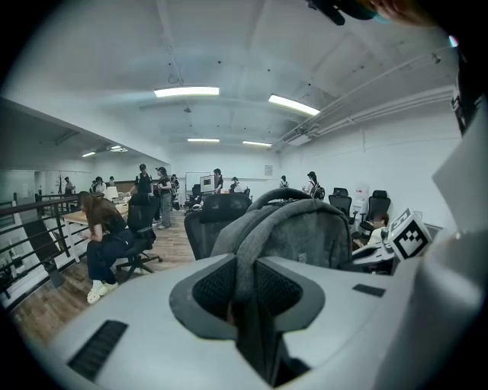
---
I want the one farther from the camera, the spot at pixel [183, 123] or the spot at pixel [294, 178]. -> The spot at pixel [294, 178].
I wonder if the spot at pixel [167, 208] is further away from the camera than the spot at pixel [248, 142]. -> No.
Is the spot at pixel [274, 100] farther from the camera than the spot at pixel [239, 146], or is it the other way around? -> The spot at pixel [239, 146].
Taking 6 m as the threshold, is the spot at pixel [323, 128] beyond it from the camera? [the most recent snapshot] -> No.
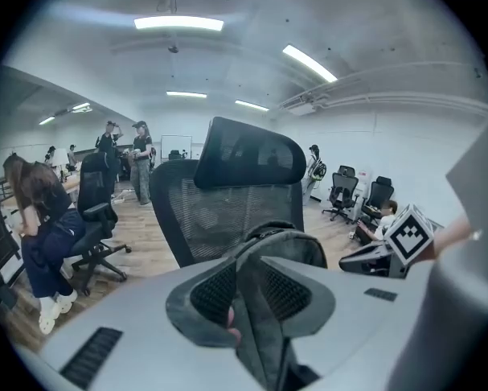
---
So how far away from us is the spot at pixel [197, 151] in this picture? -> Around 4.98 m.
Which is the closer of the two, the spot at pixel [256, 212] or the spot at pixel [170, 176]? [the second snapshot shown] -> The spot at pixel [170, 176].
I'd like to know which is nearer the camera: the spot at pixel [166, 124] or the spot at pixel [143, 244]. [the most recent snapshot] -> The spot at pixel [143, 244].
